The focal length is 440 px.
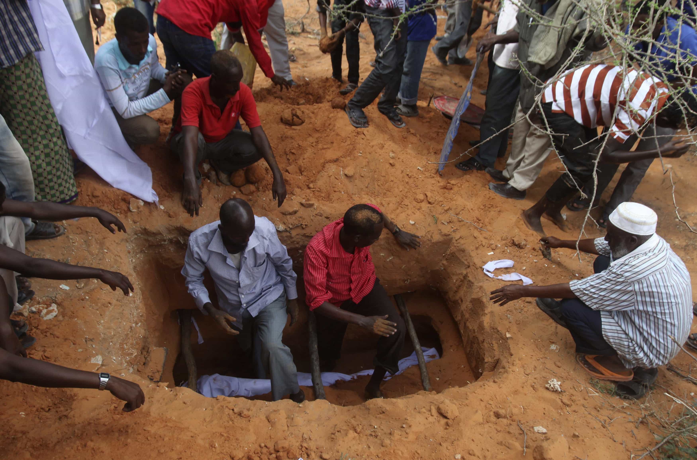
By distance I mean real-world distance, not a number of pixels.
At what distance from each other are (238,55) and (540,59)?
2635 mm

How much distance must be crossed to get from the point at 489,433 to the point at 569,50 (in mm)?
3004

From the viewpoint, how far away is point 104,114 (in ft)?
10.3

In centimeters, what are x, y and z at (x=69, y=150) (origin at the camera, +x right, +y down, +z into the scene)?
(-203, -58, 316)

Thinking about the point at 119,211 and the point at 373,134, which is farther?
the point at 373,134

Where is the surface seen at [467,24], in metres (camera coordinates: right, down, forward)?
(1.71, -2.93, 6.22)

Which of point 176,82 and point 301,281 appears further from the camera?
point 301,281

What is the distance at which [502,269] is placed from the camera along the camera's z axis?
3434 millimetres

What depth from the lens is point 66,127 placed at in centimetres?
300

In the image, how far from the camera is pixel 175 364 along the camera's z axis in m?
3.79

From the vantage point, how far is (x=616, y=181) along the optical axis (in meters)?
4.46

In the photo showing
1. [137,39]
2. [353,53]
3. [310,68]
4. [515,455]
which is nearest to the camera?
[515,455]

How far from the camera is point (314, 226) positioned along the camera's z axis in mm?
3732

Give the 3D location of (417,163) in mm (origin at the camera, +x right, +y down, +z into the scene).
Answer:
(664, -633, 4164)

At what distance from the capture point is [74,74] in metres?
2.91

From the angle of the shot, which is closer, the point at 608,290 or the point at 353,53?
the point at 608,290

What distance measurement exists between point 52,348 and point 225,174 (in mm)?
1782

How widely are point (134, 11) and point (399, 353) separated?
115 inches

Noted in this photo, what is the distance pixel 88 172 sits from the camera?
3.38 metres

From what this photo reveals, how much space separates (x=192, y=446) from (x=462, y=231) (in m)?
2.59

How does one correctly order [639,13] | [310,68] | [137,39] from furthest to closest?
[310,68] > [639,13] > [137,39]

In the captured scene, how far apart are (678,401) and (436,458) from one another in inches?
52.6

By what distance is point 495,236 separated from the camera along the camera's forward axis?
12.0ft
